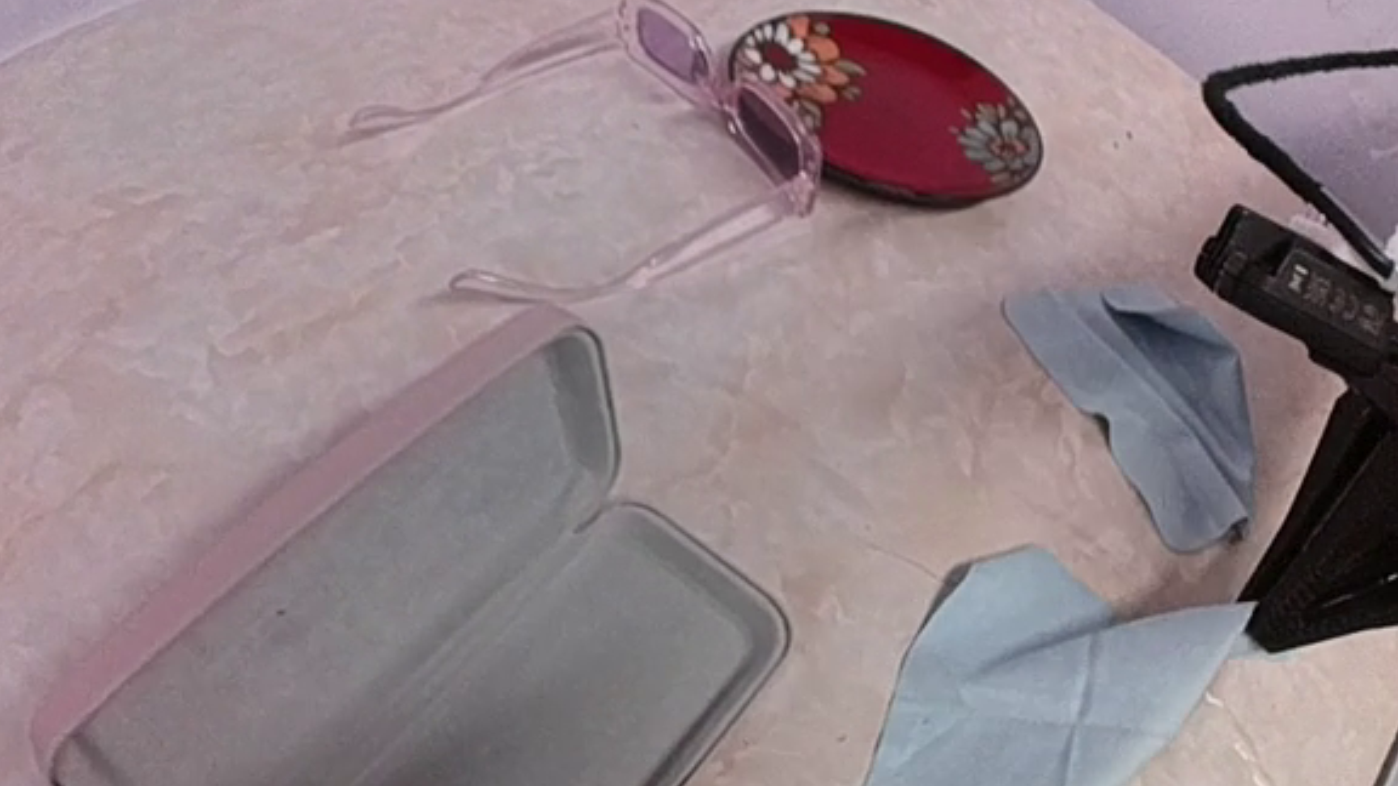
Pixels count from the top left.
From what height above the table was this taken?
~23 cm
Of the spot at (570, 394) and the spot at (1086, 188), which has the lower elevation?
the spot at (1086, 188)
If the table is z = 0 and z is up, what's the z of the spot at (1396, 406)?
~12 cm
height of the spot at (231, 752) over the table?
~3 cm
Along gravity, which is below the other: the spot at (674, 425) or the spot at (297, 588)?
the spot at (674, 425)
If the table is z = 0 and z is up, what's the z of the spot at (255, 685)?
~4 cm
